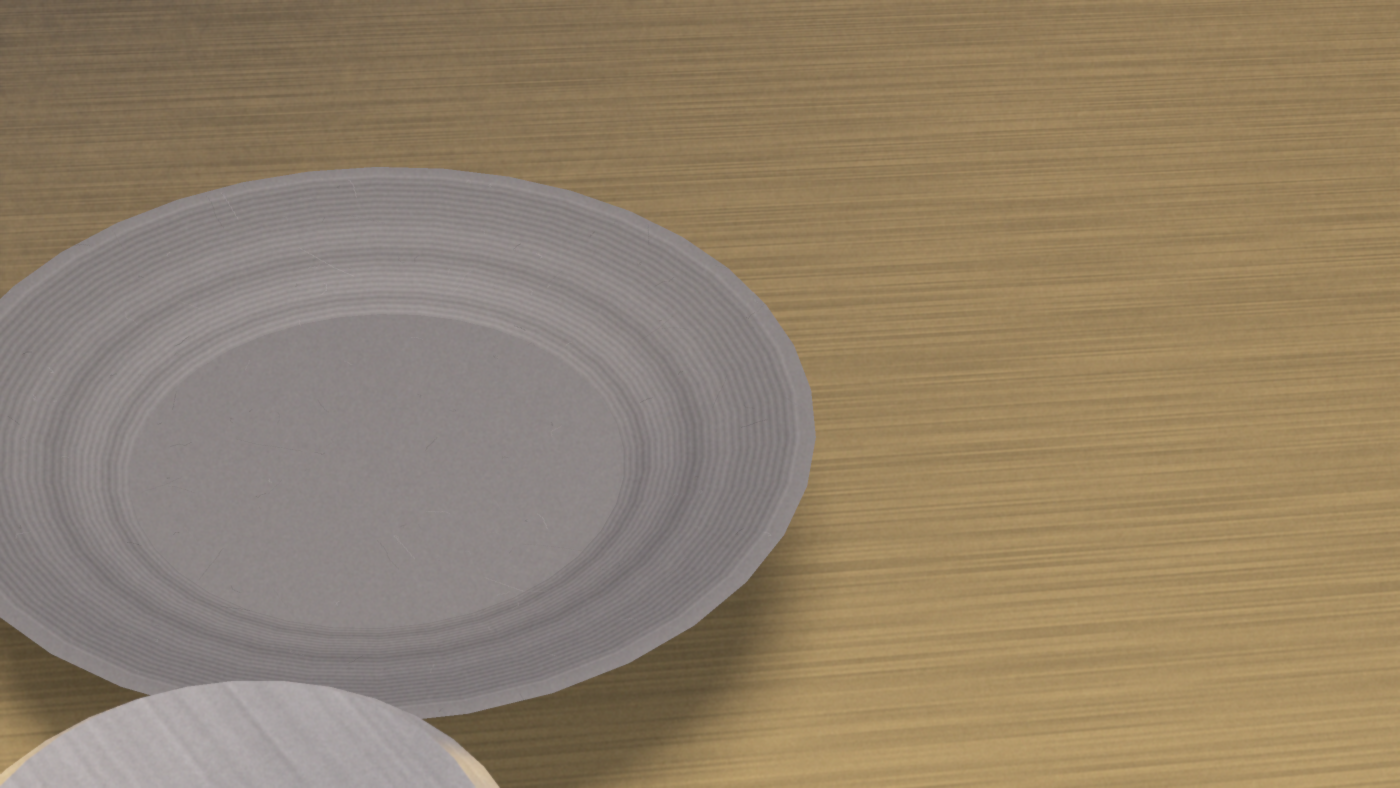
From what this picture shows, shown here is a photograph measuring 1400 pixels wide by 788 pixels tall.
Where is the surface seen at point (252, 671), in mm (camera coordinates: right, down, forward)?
(-81, 51, 422)

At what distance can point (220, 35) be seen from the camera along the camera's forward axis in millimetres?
630

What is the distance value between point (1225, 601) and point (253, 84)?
11.51 inches

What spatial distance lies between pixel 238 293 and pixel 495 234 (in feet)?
0.198

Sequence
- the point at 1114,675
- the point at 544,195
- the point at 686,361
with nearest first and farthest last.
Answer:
the point at 1114,675 < the point at 686,361 < the point at 544,195

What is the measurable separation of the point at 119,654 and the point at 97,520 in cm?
5.0

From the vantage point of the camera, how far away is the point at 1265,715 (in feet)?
1.458

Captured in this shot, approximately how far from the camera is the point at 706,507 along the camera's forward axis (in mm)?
466

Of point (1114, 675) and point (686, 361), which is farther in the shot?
point (686, 361)

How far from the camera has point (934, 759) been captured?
43.1 cm

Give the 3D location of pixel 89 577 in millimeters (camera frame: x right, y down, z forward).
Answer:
(-117, 35, 443)

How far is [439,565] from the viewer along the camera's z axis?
18.15 inches

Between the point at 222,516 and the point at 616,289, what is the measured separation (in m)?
0.107

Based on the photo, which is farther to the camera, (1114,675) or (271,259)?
(271,259)

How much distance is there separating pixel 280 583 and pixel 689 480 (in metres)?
0.085

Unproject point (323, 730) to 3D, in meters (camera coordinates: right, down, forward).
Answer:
(-0.043, 0.038, 0.264)

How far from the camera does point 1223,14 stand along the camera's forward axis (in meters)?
0.666

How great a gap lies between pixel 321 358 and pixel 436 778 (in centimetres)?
26.4

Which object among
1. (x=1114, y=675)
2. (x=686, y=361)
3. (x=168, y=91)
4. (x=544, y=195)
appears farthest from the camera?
(x=168, y=91)

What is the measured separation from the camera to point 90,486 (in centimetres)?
47.0

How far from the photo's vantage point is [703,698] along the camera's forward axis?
0.441 meters

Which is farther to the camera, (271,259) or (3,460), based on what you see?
(271,259)

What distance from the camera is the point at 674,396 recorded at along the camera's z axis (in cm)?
49.8
